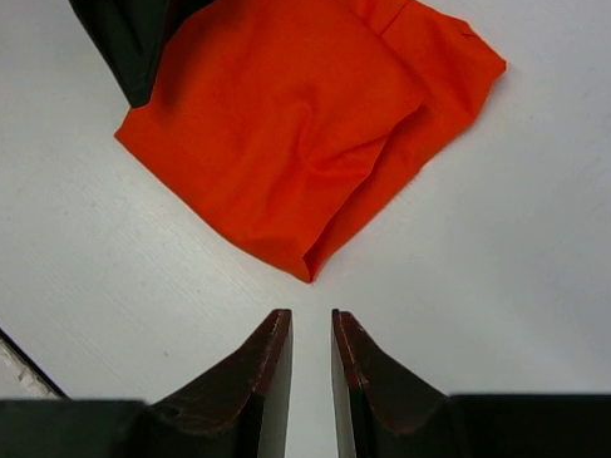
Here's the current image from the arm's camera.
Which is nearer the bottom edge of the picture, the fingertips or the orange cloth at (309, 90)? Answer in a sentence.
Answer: The fingertips are closer to the bottom edge than the orange cloth at (309, 90).
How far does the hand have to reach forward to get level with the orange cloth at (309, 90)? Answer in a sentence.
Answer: In the pointing direction, the distance still to close between the jaws and the orange cloth at (309, 90) is 23.8 cm.
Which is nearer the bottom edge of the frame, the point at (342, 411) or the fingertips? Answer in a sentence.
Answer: The point at (342, 411) is nearer the bottom of the frame than the fingertips.
